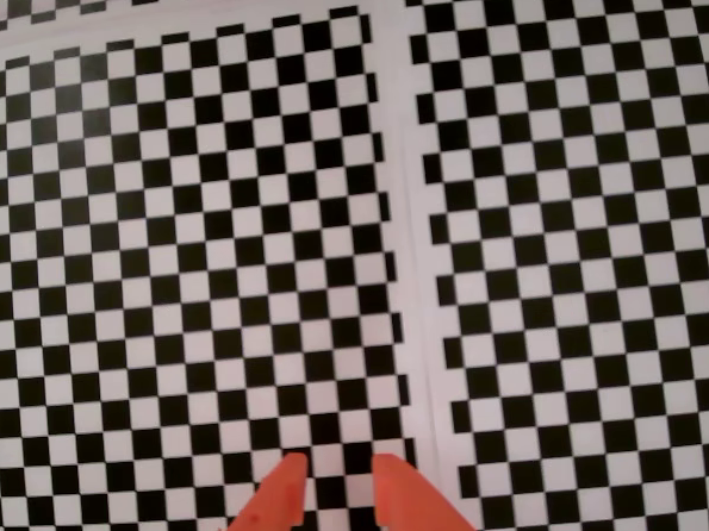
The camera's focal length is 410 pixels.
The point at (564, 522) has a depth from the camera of 8.8 cm.
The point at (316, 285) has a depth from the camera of 9.1 cm.
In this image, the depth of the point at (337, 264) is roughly 9.1 cm.
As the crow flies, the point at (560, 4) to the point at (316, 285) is 8.2 cm.
